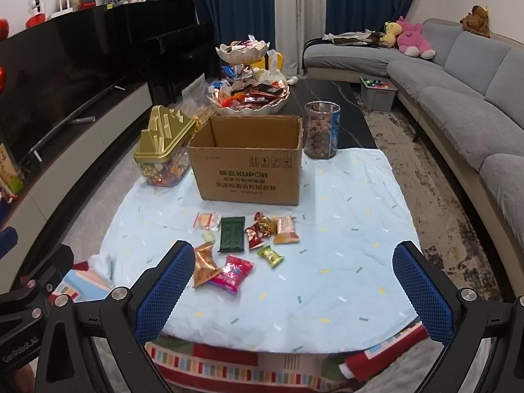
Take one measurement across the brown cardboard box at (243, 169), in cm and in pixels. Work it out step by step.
Physical size ≈ 20.3 cm
Opposite edges: (242, 202), (245, 117)
Size in pixels = sqrt((245 - 242)^2 + (202 - 117)^2) = 85 px
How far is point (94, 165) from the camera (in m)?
1.12
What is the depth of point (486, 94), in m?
1.23
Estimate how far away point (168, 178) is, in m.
0.58
